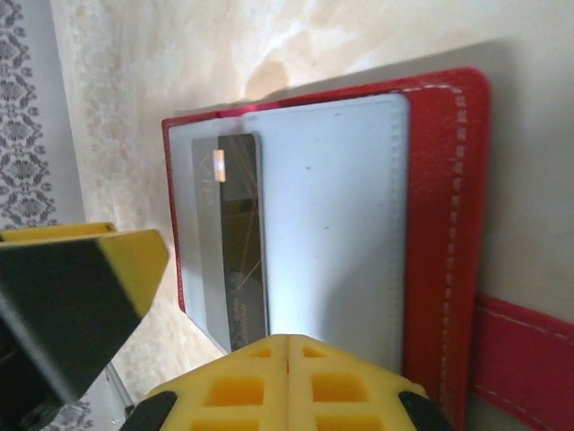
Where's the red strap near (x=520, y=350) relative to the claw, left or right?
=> right
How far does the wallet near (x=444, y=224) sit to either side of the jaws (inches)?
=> 1.2 to the right
